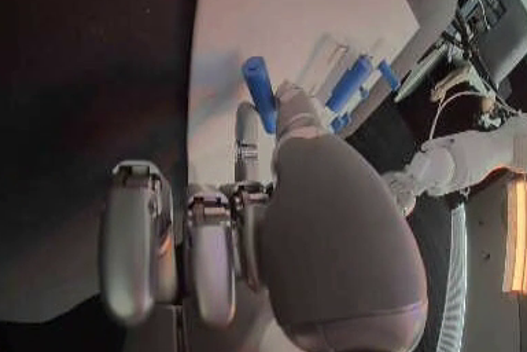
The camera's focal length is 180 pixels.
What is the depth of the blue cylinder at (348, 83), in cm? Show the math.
Physical size ~ 6.1 cm
Opposite edges: (329, 108), (368, 60)
Size in pixels = sqrt((368 - 329)**2 + (108 - 60)**2) = 62 px
Distance = focal length * physical size / size in pixels = 180 * 6.1 / 62 = 17.7 cm
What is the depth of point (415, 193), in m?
0.359
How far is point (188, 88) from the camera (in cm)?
10.0
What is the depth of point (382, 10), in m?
0.145
